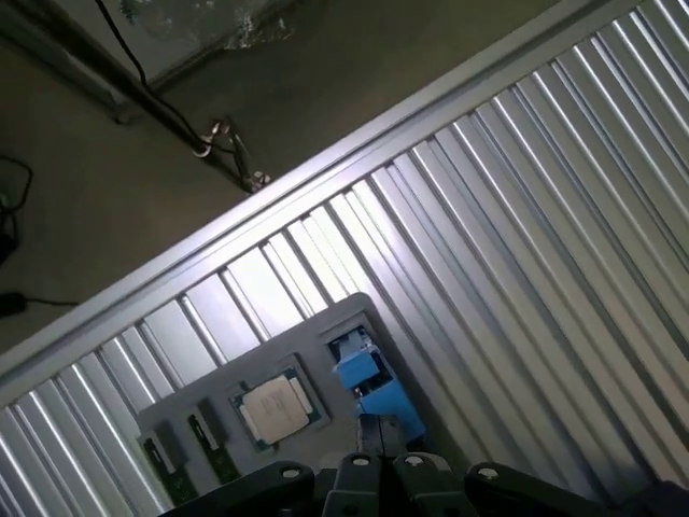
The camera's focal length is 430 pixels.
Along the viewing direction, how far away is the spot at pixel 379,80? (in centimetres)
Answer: About 115.8 cm
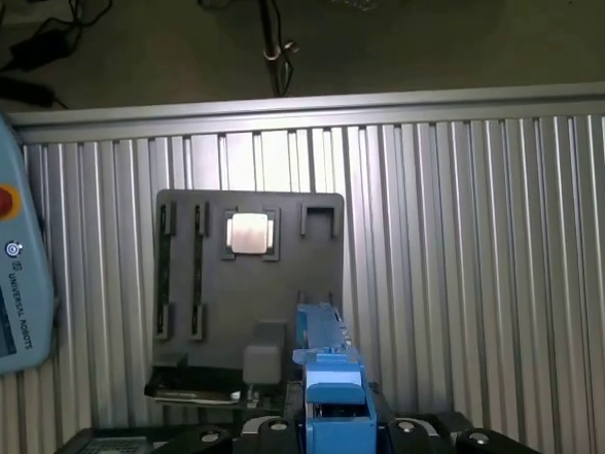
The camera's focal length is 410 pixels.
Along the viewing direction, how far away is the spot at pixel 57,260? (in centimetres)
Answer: About 44.4 cm
